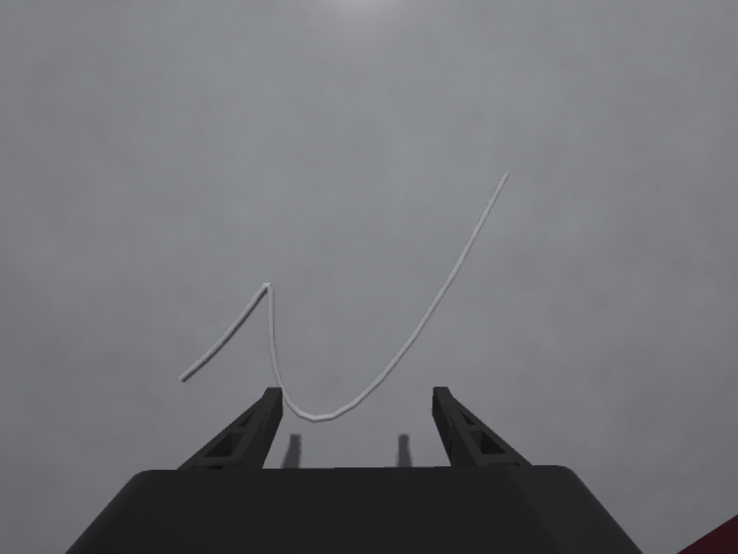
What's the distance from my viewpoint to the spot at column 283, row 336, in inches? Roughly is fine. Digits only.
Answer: 9
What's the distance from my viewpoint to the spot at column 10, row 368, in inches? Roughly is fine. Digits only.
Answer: 8
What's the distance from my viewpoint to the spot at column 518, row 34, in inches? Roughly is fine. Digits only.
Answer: 7
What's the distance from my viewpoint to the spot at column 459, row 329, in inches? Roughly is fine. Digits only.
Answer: 9
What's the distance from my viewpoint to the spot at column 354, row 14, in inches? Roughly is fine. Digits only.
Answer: 7
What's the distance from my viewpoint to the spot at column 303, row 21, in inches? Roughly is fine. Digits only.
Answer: 7
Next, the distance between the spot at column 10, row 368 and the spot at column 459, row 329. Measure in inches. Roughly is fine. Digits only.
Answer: 12
